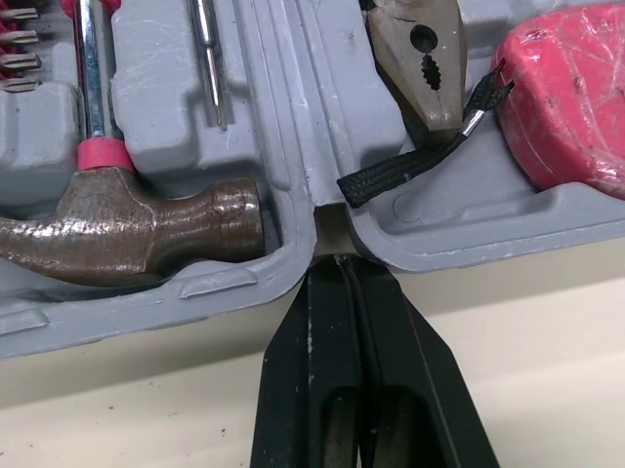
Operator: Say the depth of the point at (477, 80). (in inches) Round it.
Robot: 4
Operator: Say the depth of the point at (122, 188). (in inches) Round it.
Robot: 3
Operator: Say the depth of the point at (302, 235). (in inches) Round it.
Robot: 3
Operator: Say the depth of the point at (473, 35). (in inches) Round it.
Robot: 4
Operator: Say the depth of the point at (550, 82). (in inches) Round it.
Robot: 4
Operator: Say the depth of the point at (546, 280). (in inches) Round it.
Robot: 4
